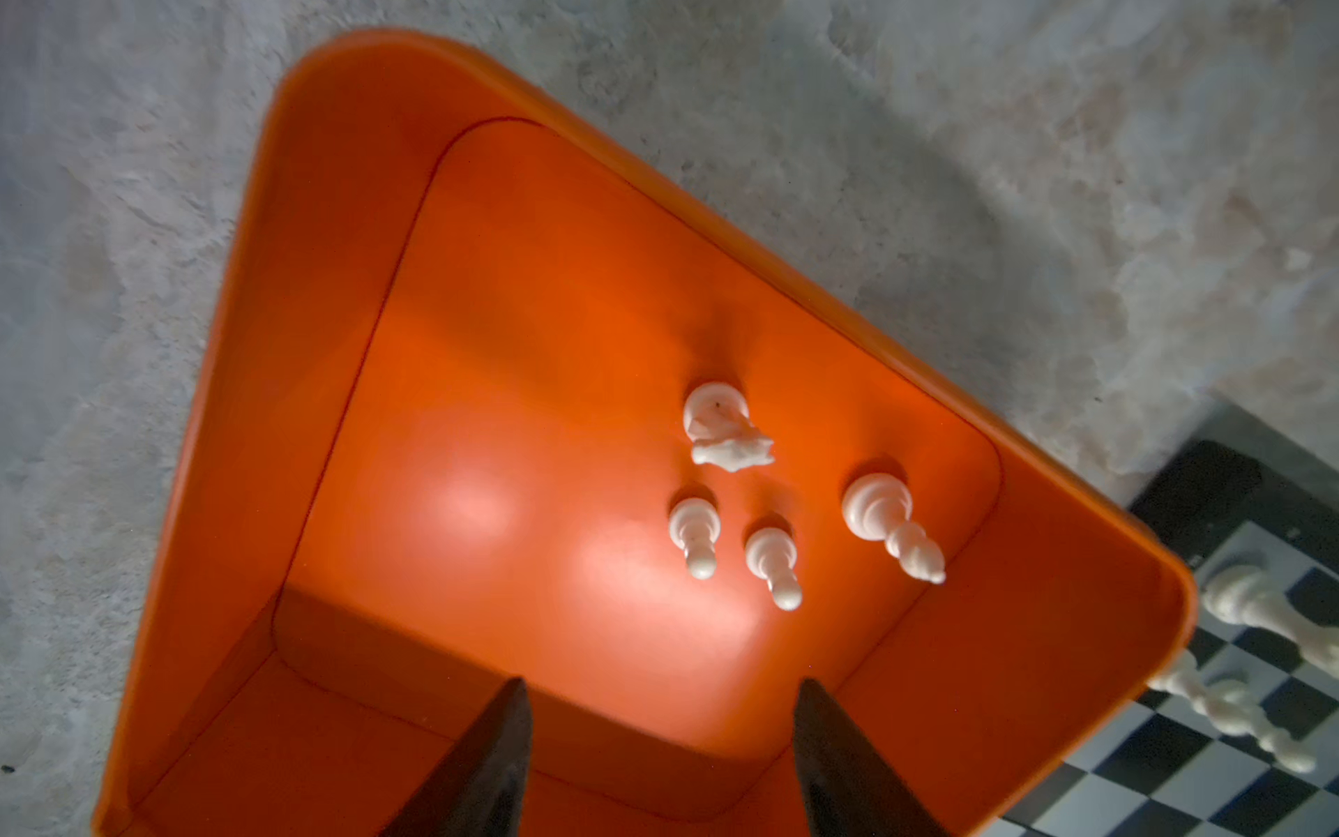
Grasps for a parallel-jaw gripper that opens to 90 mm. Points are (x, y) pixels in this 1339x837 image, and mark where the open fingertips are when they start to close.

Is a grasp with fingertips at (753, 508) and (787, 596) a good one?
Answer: Yes

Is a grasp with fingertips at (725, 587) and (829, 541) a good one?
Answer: Yes

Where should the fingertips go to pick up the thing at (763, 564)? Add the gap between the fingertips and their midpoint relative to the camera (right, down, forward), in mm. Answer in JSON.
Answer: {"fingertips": [[729, 612], [809, 492]], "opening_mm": 45, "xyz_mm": [33, 36, 145]}

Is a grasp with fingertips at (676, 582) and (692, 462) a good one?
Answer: Yes

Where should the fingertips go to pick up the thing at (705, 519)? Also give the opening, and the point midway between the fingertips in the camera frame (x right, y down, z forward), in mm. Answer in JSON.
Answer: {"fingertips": [[667, 573], [720, 474]], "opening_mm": 35, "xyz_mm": [10, 27, 141]}

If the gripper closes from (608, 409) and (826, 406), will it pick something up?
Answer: No

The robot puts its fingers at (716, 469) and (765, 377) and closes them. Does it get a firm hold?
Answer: Yes

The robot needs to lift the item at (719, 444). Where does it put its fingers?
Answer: [[644, 372], [780, 471]]

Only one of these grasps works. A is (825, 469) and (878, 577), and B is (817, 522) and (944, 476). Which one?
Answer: A

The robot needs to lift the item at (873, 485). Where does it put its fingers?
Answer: [[826, 484], [937, 534]]

